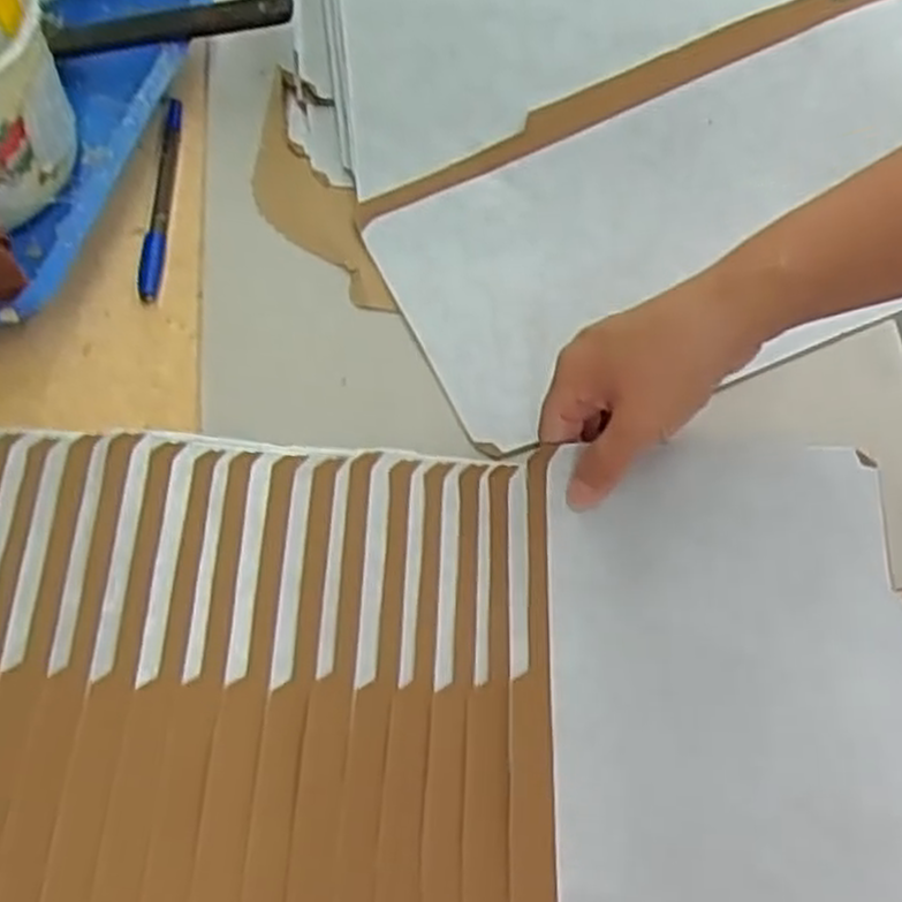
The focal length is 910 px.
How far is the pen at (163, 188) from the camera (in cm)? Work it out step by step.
Edges: (177, 99), (145, 304)
Physical size across the line of sight ~ 11.7 cm
Size in the image = sqrt((177 - 145)**2 + (304 - 99)**2) = 207 px
Depth = focal length * physical size / size in the image = 910 * 11.7 / 207 = 51.4 cm
